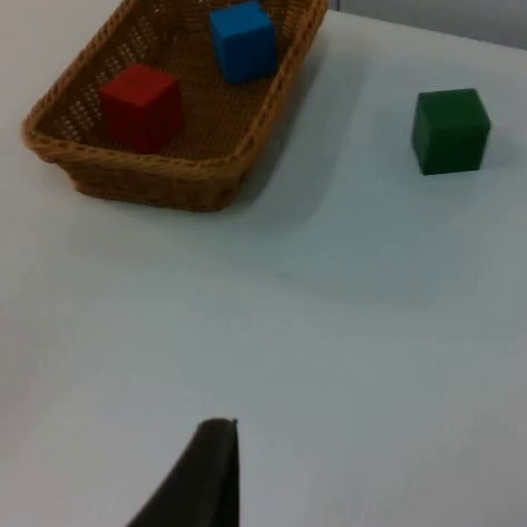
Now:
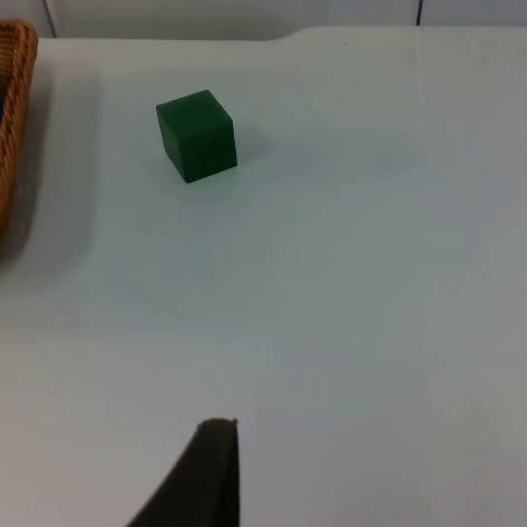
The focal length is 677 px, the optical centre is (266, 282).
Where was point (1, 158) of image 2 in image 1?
[267, 110]
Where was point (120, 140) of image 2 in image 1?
[372, 120]
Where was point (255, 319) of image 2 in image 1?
[455, 324]
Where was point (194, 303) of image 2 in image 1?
[398, 291]
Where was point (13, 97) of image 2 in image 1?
[292, 57]
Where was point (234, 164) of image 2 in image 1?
[477, 167]
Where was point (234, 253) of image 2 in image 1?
[452, 255]
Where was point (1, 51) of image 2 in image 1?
[289, 13]
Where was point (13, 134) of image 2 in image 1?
[282, 91]
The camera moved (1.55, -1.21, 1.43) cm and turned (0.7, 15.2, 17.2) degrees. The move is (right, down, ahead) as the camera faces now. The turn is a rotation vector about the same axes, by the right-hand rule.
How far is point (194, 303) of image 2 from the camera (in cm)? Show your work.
Match in image 1: (398, 291)
Lens distortion: small
Corrected for the turn = (398, 291) rotated by (-0.7, -15.2, -17.2) degrees = (217, 287)
Disparity in x = 217 - 194 = 23 px
Pixels from centre = 217 - 266 = -49 px
Depth = (focal length × move right - pixels from centre × move ahead) / disparity = (677 × 1.55 - (-49) × 1.43) / 23 = (1049.35 - (-70.07)) / 23 = 1119.42 / 23 = 48.7 cm
